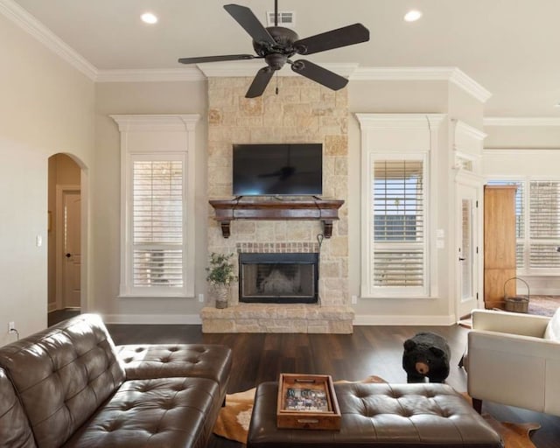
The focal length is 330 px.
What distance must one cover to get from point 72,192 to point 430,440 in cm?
629

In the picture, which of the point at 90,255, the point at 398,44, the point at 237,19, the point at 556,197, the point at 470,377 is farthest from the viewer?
the point at 556,197

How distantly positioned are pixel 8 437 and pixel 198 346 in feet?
4.45

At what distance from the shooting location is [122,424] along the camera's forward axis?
1585 millimetres

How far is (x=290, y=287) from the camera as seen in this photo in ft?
15.6

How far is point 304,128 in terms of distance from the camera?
15.2 ft

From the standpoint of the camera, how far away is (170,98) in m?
4.87

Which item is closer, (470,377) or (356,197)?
(470,377)

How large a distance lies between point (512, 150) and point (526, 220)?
1.50 meters

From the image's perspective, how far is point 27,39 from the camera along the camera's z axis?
3664mm

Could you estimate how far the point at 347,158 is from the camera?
15.3 feet

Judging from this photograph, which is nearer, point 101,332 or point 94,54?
point 101,332

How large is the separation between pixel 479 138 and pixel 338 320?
12.3 ft

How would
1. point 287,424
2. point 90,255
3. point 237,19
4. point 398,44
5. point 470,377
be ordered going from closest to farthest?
point 287,424
point 237,19
point 470,377
point 398,44
point 90,255

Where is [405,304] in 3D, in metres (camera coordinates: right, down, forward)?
(1.82, 1.18, 4.80)

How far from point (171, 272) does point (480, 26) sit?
16.2 ft

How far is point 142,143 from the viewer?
483 cm

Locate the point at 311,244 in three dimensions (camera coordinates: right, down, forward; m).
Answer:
(0.45, 0.29, 4.66)

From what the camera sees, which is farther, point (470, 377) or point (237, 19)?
point (470, 377)

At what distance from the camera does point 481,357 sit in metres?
2.38

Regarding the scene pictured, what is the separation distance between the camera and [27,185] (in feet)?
11.9

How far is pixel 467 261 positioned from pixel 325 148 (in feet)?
9.57

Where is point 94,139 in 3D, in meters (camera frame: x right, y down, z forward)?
(-2.73, -1.25, 4.89)
